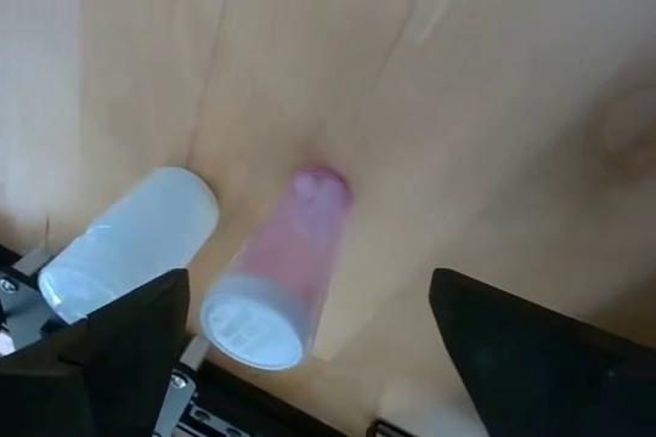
Q1. gripper to the pinkish bottle at (281, 285) move?? left right up down fwd back
(in millimeters) No need to be exact. Number only. Use signs: + is right and up and forward.
A1. [-8, 12, -19]

Q2. gripper to the whitish bottle at (128, 243) move?? left right up down fwd back
(in millimeters) No need to be exact. Number only. Count right and up and forward as positive.
A2. [-55, 8, 15]

